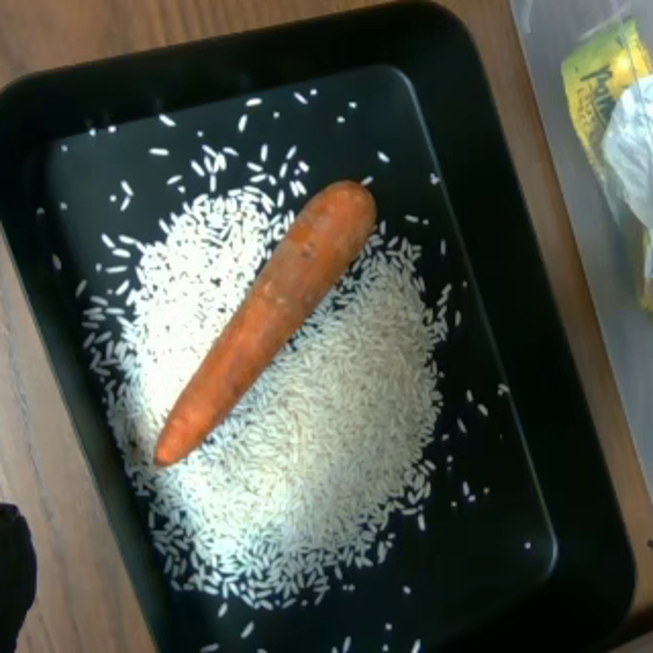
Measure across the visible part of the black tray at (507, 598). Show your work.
True size ≈ 19.1 cm
Edges: (80, 435), (548, 291)
Apparent size = √((548 − 80)² + (435 − 291)²) = 490 px
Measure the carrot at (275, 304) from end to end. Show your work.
True size ≈ 12.8 cm
Edges: (158, 461), (362, 189)
Apparent size = √((362 − 158)² + (461 − 189)²) = 340 px
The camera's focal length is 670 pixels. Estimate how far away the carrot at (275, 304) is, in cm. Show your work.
Distance from the camera = focal length × true size / apparent size = 670 × 12.8 / 340 = 25.2 cm
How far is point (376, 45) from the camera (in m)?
0.278
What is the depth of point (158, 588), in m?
0.249
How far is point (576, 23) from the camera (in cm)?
28.5
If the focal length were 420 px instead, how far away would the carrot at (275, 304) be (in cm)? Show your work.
Distance from the camera = focal length × true size / apparent size = 420 × 12.8 / 340 = 15.8 cm
